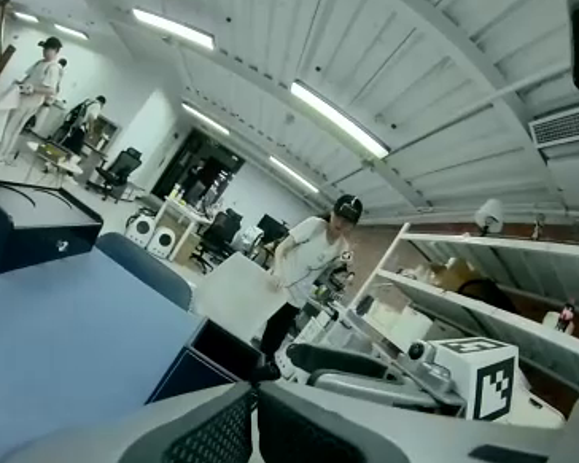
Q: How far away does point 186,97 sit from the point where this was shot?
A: 4.45 m.
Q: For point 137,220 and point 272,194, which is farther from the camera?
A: Point 272,194.
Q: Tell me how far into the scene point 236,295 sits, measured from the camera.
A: 1.12 m.
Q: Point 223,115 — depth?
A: 4.68 m.
